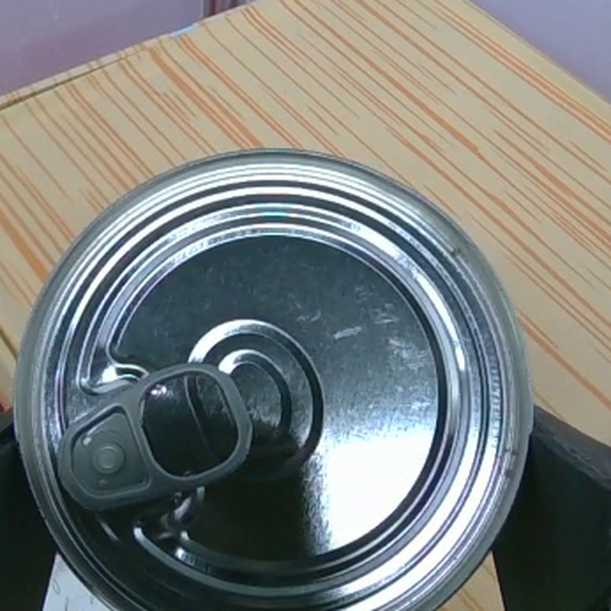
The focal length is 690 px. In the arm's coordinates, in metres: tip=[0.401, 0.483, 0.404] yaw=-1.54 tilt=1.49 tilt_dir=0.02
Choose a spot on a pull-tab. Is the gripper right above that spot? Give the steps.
Pull-tab: at (110, 468)
Where the gripper would land: (276, 394)
Error right in the image ~ -0.028 m
Error up in the image ~ -0.034 m
Image right, in the arm's axes = (cos(yaw), sin(yaw)) = (cos(-1.54), sin(-1.54)) = (0.031, -1.000)
Image up, in the arm's axes = (-sin(yaw), cos(yaw)) = (1.000, 0.031)
Move = error right * image right + error up * image up = -0.028 * (0.031, -1.000) + (-0.034) * (1.000, 0.031) = (-0.035, 0.027) m
New position = tip + move = (0.401, 0.483) + (-0.035, 0.027) = (0.366, 0.510) m
Distance to move = sqrt((-0.035)**2 + 0.027**2) = 0.044 m
Lined up (within 0.02 m)? 0.044 >= 0.02, so no
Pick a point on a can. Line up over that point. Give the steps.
Can: at (276, 398)
Where the gripper would land: (276, 394)
Error right in the image ~ -0.005 m
Error up in the image ~ -0.022 m
Image right, in the arm's axes = (cos(yaw), sin(yaw)) = (cos(-1.54), sin(-1.54)) = (0.031, -1.000)
Image up, in the arm's axes = (-sin(yaw), cos(yaw)) = (1.000, 0.031)
Move = error right * image right + error up * image up = -0.005 * (0.031, -1.000) + (-0.022) * (1.000, 0.031) = (-0.022, 0.004) m
New position = tip + move = (0.401, 0.483) + (-0.022, 0.004) = (0.379, 0.487) m
Distance to move = sqrt((-0.022)**2 + 0.004**2) = 0.022 m
Lined up before moving (within 0.02 m)? 0.022 >= 0.02, so no
